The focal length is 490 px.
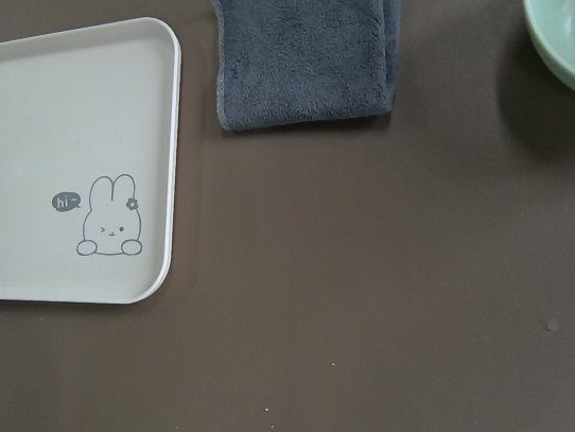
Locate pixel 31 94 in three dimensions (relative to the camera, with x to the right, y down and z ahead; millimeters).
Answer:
(-222, -105, 428)

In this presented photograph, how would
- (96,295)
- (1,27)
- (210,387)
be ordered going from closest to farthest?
(210,387)
(96,295)
(1,27)

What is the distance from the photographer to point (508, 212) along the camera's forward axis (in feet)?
0.967

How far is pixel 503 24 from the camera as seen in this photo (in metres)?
0.312

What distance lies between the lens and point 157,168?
37.6 cm

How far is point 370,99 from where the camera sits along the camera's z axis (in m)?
0.313

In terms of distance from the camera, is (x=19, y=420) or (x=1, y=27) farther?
(x=1, y=27)

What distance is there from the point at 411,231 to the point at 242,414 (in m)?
0.165

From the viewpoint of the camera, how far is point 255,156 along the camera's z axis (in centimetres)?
35.3

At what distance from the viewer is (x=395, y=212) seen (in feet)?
1.036

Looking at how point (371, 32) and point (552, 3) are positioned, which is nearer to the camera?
point (552, 3)

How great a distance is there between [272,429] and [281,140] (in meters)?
0.196

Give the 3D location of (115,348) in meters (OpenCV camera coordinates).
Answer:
(-0.129, 0.100, 0.366)

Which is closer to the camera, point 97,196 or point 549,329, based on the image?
point 549,329

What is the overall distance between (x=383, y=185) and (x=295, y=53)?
0.366 ft

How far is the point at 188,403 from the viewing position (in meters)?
0.340

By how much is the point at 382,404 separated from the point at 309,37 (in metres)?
0.248

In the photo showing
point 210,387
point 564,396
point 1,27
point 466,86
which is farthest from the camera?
point 1,27

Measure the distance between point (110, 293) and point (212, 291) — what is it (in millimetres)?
85

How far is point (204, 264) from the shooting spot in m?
0.353

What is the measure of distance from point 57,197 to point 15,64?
0.137m

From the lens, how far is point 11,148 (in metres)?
0.427

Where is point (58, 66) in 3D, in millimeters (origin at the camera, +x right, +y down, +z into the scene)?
(-196, -128, 423)
